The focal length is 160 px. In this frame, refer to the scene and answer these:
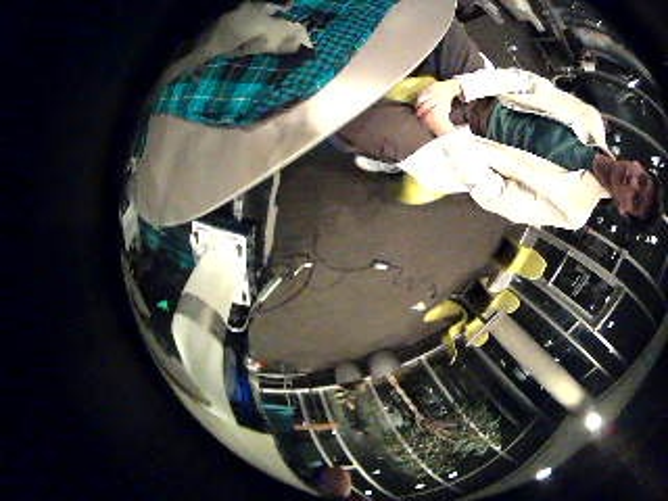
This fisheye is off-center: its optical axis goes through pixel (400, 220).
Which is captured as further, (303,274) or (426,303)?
(426,303)

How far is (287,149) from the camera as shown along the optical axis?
0.150 m

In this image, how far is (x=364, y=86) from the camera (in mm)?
157

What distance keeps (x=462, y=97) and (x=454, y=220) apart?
4.014ft

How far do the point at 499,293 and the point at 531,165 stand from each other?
266.6 centimetres

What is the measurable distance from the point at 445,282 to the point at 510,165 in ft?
6.222

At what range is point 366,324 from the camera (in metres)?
1.628

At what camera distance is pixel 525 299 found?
96.31 inches

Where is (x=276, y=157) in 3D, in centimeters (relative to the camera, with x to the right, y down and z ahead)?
(-14.9, -7.5, 14.8)

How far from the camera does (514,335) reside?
2.149 meters

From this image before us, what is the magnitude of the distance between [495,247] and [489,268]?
1.640ft

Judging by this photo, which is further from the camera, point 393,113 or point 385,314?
point 385,314

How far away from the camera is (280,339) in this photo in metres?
1.185

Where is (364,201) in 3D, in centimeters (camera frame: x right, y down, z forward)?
(-24.3, -12.7, 101.9)

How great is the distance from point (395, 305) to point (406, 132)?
70.73 inches

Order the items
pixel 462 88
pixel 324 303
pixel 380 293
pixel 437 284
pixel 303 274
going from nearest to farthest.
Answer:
pixel 462 88 → pixel 303 274 → pixel 324 303 → pixel 380 293 → pixel 437 284

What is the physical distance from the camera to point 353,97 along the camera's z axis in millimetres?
159

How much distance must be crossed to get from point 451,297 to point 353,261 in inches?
73.42

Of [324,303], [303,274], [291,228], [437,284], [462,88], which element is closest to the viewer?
[462,88]

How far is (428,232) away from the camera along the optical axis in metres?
1.416

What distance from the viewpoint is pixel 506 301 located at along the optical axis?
7.329 ft

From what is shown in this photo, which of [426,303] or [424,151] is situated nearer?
[424,151]

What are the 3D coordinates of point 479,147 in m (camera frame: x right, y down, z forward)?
(0.224, -0.211, 0.396)
